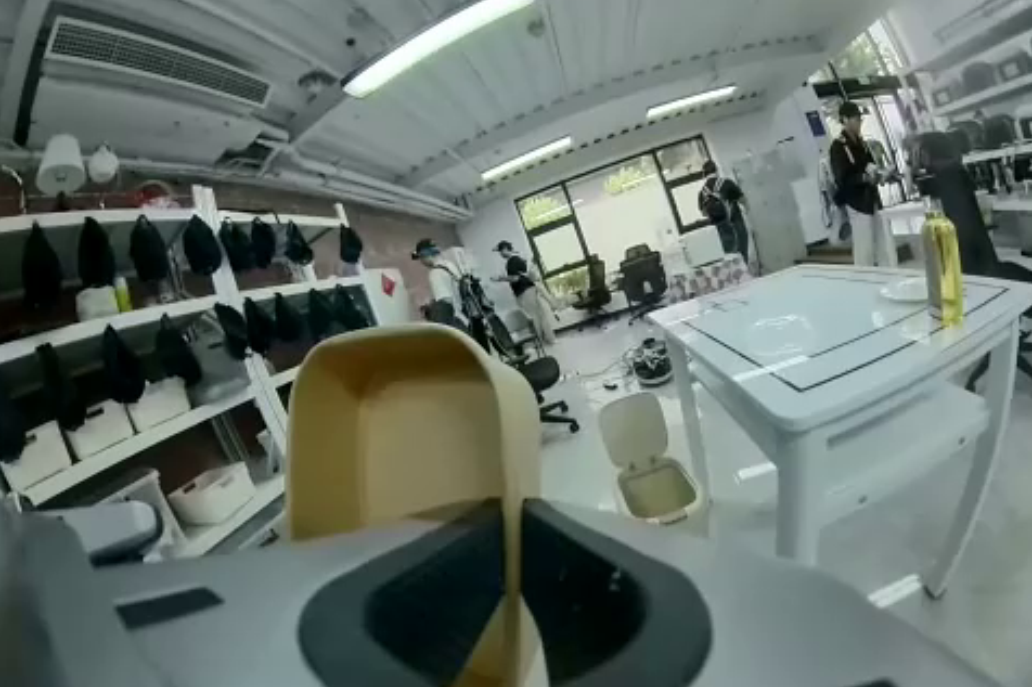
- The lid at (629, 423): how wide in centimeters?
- 19.4 cm
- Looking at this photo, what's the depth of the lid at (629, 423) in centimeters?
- 91.6 cm
